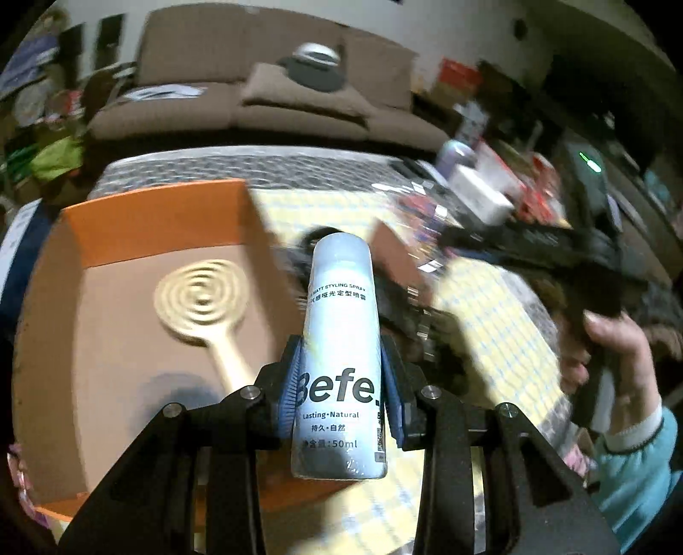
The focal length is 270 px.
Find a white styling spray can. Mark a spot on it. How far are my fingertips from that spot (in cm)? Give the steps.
Where the fingertips would meet: pixel (339, 345), depth ≈ 13.1 cm
White styling spray can: pixel (337, 438), depth ≈ 7.7 cm
Forward = object depth - fingertip depth = 7.7 - 13.1 = -5.4 cm
Right of the fingertips ≈ 0.0 cm
Down from the fingertips ≈ 2.0 cm
Straight-line distance = sqrt(forward^2 + right^2 + down^2) = sqrt((-5.4)^2 + 0.0^2 + 2.0^2) = 5.8 cm
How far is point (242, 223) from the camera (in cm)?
28.6
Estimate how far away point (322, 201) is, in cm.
44.9
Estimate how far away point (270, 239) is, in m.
0.213
